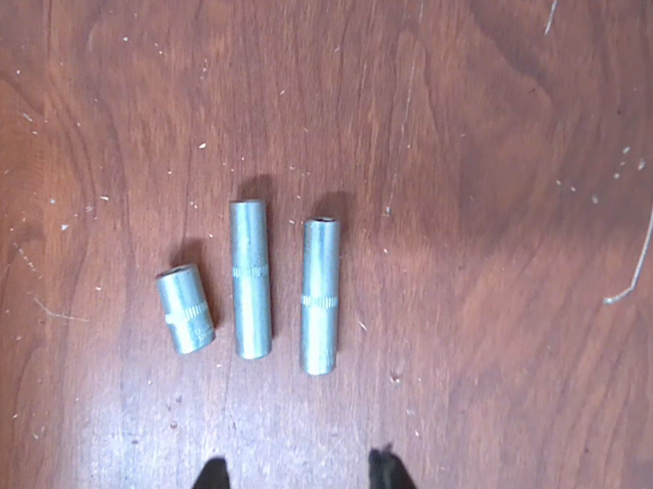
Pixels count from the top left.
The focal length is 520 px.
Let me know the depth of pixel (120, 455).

185mm

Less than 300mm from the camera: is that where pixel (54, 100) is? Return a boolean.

true

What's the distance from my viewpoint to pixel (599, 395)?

170mm

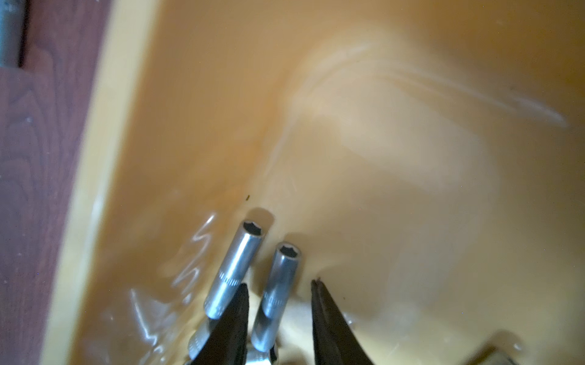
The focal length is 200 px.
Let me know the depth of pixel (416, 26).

73mm

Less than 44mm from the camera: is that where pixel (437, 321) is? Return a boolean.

false

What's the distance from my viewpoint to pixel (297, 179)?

88mm

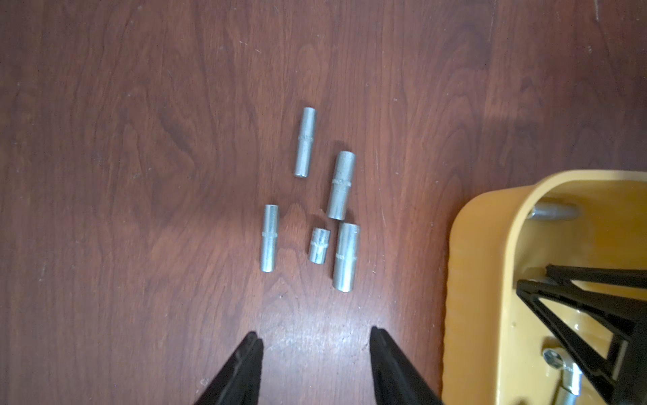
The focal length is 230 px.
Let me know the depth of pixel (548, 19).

206mm

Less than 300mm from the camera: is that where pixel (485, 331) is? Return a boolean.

true

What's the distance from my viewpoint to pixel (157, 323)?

167mm

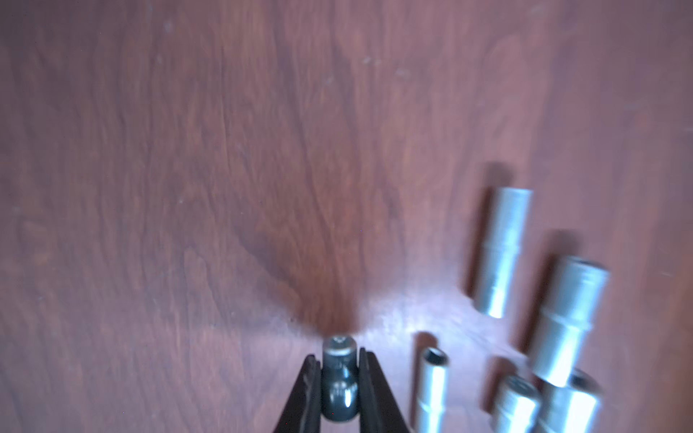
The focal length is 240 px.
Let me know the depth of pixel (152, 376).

115mm

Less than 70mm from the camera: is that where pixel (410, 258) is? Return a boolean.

false

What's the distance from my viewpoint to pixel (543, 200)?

100mm

